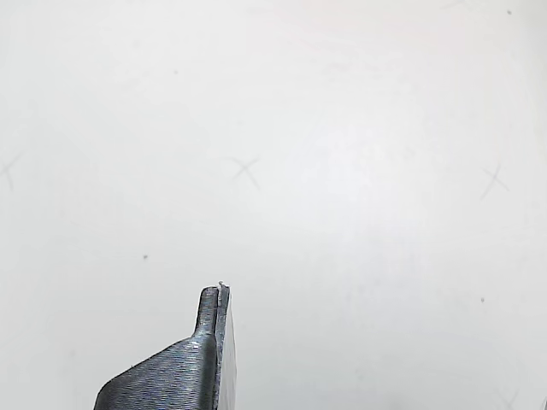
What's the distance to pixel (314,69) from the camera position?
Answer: about 22.8 centimetres
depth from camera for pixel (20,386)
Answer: about 17.4 centimetres
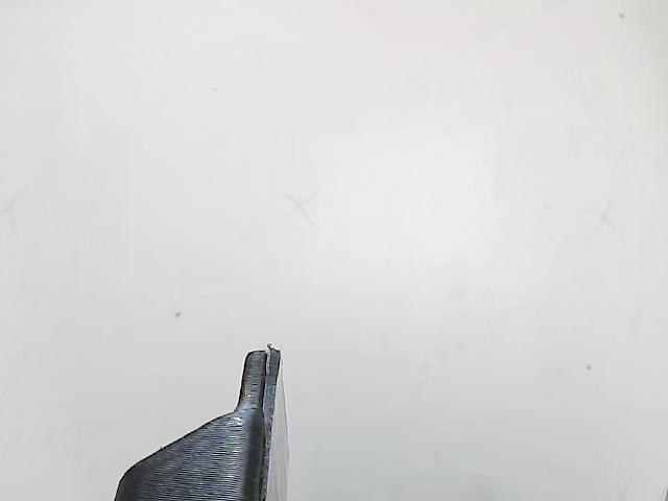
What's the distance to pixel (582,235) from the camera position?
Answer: about 21.3 centimetres
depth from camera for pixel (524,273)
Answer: about 20.7 centimetres
